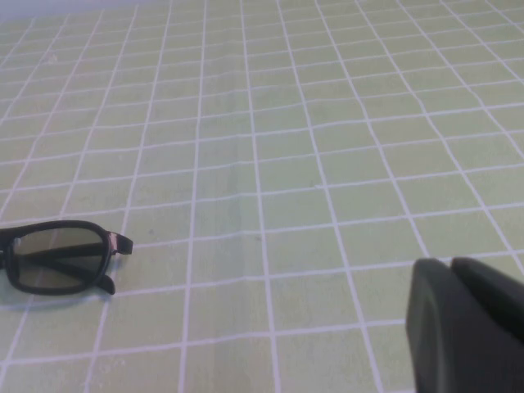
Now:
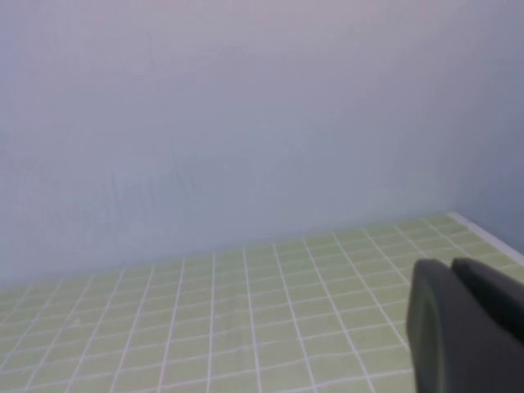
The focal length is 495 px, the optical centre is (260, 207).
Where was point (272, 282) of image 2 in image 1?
[271, 30]
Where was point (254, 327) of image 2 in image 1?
[248, 73]
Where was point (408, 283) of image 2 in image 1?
[424, 35]
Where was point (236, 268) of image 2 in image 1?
[231, 13]
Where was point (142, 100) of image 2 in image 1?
out of view
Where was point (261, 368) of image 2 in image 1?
[255, 111]
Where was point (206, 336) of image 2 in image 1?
[196, 79]
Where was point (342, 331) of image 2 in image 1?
[345, 79]
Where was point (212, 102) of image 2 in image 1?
out of view
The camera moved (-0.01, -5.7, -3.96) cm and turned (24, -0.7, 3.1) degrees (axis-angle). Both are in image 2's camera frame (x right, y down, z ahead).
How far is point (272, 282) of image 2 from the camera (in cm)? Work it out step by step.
In image 1: (271, 30)
Lens distortion: small
Corrected for the turn = (271, 30) rotated by (-24, 0.7, -3.1) degrees = (273, 244)
Shift in y = 244 - 282 = -38 px
Pixels from centre = 244 - 207 = 37 px
Depth = (focal length * move down - pixels from centre * move ahead) / shift = (495 * (-5.7) - 37 * (-3.96)) / (-38) = (-2821.5 - (-146.52)) / (-38) = -2674.98 / (-38) = 70.4 cm
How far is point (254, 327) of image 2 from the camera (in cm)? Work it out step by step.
In image 1: (248, 73)
Lens distortion: small
Corrected for the turn = (248, 73) rotated by (-24, 0.7, -3.1) degrees = (253, 285)
Shift in y = 285 - 327 = -42 px
Pixels from centre = 285 - 207 = 78 px
Depth = (focal length * move down - pixels from centre * move ahead) / shift = (495 * (-5.7) - 78 * (-3.96)) / (-42) = (-2821.5 - (-308.88)) / (-42) = -2512.62 / (-42) = 59.8 cm
